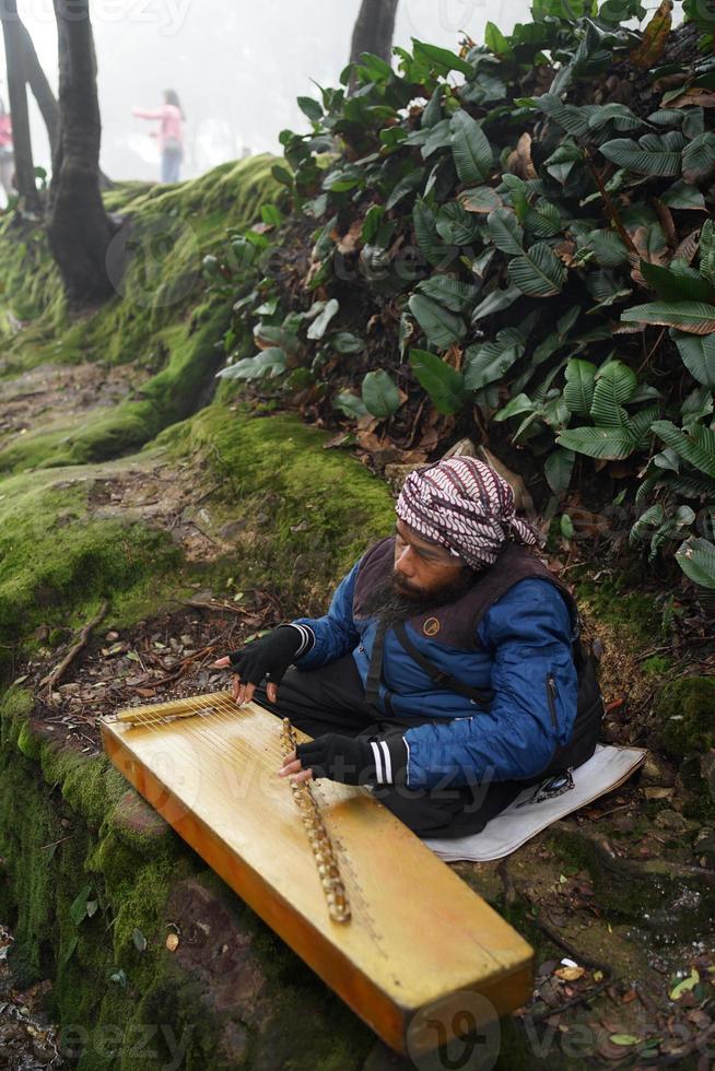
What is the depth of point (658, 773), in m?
2.996
